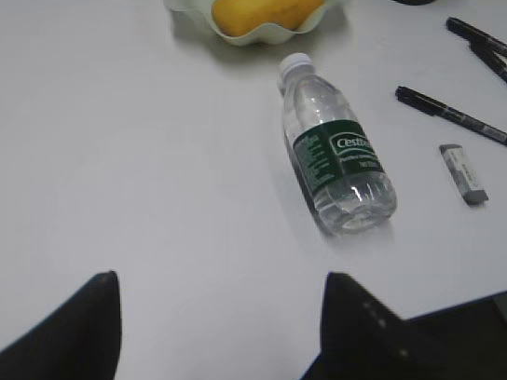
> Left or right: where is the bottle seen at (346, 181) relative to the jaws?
right
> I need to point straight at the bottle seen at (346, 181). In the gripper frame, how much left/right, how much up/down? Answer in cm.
9.9 cm right, 4.9 cm down
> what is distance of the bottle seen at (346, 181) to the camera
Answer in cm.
~34.2 cm
